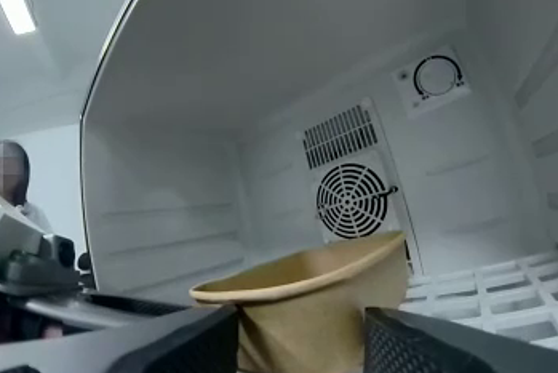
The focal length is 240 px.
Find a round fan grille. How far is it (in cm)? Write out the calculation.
Pixel: (352, 200)
Edge pixels: (317, 200), (386, 200)
Apparent span = 386 - 317 = 69 px
Physical span ≈ 7.7 cm
Distance from the camera = focal length × physical span / apparent span = 240 × 7.7 / 69 = 26.8 cm
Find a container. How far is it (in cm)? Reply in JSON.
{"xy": [301, 304], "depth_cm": 8.8}
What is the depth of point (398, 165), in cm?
23.1
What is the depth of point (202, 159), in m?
0.311
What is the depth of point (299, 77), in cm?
24.2
